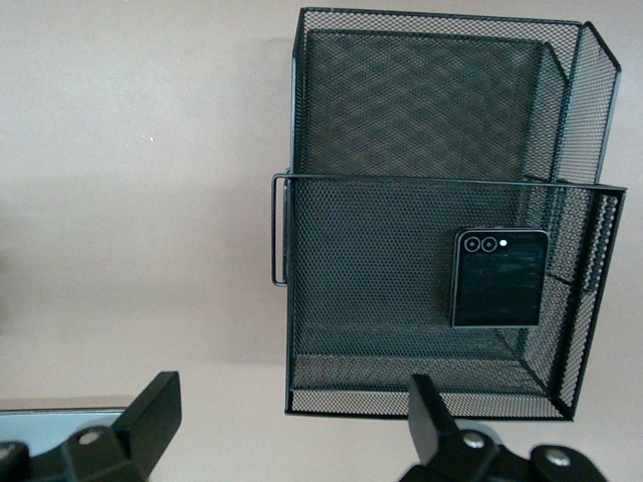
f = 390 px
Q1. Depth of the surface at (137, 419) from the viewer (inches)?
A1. About 4.6 inches

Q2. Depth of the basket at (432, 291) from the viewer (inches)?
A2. About 12.8 inches

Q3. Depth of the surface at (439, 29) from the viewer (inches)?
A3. About 15.2 inches

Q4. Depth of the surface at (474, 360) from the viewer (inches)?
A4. About 15.9 inches

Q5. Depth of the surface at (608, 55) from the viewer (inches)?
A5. About 11.7 inches

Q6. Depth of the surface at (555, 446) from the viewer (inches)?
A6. About 3.9 inches

